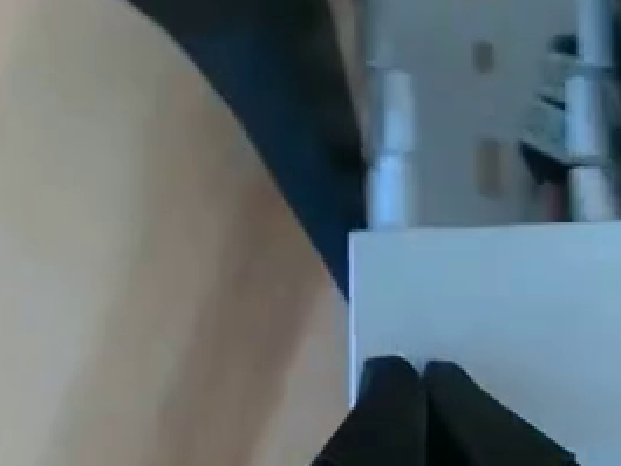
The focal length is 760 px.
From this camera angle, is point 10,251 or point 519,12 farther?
point 10,251

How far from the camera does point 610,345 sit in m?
0.102

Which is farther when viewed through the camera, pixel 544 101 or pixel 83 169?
pixel 83 169

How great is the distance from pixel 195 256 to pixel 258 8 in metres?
0.065

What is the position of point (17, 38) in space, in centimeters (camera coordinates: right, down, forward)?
(-6.3, -4.2, 17.0)

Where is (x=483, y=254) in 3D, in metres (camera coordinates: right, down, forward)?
(0.025, 0.003, 0.107)

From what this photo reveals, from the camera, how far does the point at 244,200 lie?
154 millimetres

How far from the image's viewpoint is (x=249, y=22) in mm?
102

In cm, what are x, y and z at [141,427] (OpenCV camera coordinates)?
(-3.3, 3.8, 14.9)

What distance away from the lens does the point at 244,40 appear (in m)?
0.103

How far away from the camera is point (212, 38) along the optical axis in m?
0.103

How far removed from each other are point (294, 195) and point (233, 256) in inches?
1.56

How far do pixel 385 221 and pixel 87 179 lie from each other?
0.246 feet

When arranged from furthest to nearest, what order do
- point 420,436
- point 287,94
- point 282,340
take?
point 282,340 > point 287,94 > point 420,436

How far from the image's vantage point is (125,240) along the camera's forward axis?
15.7cm

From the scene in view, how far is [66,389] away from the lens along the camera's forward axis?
0.154 m

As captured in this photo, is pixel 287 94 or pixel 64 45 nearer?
pixel 287 94

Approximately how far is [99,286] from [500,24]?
0.303 feet

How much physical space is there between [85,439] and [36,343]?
0.88 inches

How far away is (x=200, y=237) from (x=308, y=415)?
42 mm

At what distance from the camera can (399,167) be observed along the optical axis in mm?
116

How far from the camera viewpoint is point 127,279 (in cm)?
15.6

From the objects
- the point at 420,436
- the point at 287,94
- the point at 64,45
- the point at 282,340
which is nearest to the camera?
the point at 420,436
